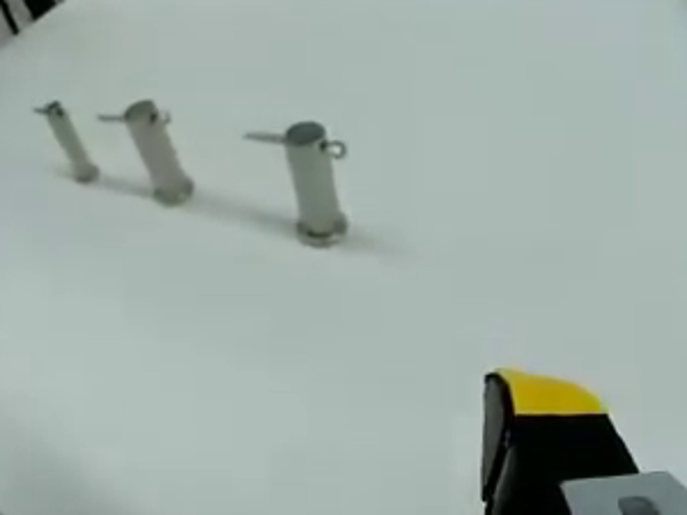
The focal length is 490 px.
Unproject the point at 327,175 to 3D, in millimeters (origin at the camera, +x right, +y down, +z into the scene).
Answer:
(-7, -38, 228)

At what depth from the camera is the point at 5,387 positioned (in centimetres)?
20.6

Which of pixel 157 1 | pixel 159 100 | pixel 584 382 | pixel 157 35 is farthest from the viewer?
pixel 157 1

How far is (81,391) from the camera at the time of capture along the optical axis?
206mm

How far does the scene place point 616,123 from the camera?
28.9cm

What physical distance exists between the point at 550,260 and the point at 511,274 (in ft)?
0.077

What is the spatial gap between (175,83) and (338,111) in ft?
0.515

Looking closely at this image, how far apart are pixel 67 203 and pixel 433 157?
24.4 cm

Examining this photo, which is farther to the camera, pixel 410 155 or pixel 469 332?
pixel 410 155

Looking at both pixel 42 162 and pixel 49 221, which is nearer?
pixel 49 221

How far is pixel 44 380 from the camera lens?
0.687ft

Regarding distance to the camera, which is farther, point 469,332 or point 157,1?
point 157,1

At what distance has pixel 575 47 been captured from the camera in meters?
0.353

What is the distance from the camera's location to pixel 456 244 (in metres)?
0.246

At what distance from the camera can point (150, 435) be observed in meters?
0.193

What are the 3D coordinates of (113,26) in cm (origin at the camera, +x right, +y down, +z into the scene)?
(-27.3, -28.0, 49.7)

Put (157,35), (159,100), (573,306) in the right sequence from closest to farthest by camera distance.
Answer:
1. (573,306)
2. (159,100)
3. (157,35)

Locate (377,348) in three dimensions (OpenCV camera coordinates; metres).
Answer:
(0.016, 0.040, 0.216)

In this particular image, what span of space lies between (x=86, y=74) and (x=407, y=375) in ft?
1.397

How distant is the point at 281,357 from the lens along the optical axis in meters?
0.216

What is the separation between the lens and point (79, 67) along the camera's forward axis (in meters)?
0.433

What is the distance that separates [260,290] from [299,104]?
16.0 cm

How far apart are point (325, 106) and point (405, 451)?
238mm
